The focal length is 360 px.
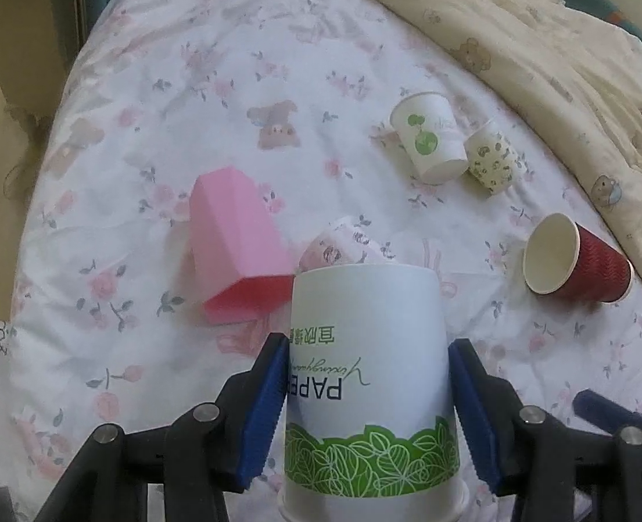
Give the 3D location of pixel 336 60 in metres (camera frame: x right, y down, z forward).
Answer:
(0.013, -0.255, 0.405)

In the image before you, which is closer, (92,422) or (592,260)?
(92,422)

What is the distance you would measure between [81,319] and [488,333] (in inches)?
13.19

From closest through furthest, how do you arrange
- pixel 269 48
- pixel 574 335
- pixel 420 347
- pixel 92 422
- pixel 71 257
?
pixel 420 347 < pixel 92 422 < pixel 71 257 < pixel 574 335 < pixel 269 48

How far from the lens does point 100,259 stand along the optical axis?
0.23 metres

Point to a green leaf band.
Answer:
(373, 467)

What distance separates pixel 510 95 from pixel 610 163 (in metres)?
0.19

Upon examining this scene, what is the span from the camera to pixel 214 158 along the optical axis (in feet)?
0.98

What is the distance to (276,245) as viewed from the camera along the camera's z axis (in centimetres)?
22.8

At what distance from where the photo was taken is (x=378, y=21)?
472 millimetres

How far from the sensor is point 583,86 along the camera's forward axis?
0.47 m

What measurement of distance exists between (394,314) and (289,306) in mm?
171

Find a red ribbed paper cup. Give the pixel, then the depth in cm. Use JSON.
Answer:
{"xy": [578, 263], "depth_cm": 27.2}

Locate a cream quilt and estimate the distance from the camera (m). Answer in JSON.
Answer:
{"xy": [540, 15], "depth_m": 0.600}

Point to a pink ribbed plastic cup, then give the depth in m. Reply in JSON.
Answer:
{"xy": [235, 244], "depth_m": 0.210}

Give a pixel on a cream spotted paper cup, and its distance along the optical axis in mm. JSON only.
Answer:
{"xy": [493, 157], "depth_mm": 340}

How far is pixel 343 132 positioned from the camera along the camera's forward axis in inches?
13.99

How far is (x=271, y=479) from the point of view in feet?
0.66

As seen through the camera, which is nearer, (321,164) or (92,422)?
(92,422)

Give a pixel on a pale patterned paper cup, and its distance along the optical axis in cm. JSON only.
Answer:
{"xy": [334, 244], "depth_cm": 23.8}

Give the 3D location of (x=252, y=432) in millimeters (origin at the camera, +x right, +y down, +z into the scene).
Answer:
(-17, 41, 78)

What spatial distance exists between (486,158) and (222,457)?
372mm

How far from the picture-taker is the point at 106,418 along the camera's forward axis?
0.608 ft
